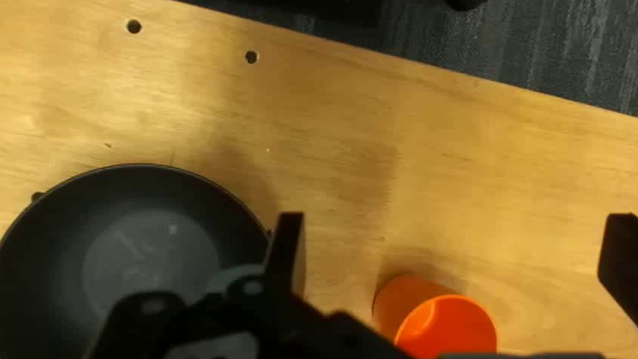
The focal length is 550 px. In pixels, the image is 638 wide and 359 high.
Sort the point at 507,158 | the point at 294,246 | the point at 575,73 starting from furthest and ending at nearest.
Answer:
1. the point at 575,73
2. the point at 507,158
3. the point at 294,246

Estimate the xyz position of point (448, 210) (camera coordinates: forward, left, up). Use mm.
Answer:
(444, -105, -25)

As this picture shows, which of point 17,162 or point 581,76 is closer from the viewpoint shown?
point 17,162

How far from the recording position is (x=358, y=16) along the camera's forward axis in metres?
1.102

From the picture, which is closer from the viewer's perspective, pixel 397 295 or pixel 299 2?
pixel 397 295

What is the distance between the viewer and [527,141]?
1.466ft

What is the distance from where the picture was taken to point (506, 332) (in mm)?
469

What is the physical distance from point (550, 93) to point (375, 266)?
95.3cm

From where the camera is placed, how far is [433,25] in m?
1.149

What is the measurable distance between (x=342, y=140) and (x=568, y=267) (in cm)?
23.2

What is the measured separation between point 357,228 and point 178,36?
7.60 inches

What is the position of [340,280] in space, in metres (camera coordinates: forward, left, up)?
(0.438, -0.017, -0.080)

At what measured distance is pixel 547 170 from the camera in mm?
454

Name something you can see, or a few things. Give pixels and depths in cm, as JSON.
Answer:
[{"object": "bowl", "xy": [132, 262], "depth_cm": 40.6}, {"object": "cup", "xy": [443, 328], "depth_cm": 42.6}]

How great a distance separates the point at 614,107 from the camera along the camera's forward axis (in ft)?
4.118

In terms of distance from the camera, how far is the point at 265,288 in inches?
4.55

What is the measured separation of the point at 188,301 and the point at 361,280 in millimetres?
133

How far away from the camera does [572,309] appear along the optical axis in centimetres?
47.6
